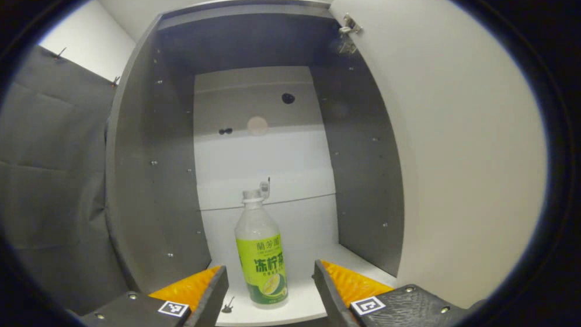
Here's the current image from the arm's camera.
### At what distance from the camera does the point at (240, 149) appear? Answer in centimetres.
Estimated at 48.0 cm.

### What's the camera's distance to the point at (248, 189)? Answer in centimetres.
That's 46.6 cm.

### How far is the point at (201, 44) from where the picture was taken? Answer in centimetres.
About 31.6 cm from the camera.

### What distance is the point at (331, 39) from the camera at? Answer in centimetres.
I'd say 33.5 cm.

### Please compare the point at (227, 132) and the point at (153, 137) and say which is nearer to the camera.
The point at (153, 137) is closest.

